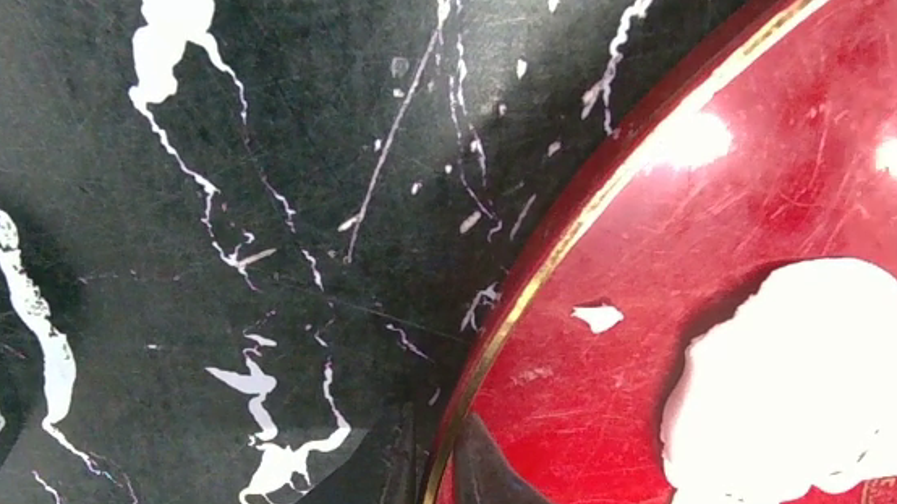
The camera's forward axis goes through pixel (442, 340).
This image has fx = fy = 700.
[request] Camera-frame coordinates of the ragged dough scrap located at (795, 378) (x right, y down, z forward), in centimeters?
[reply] (7.7, 0.8, 15.1)
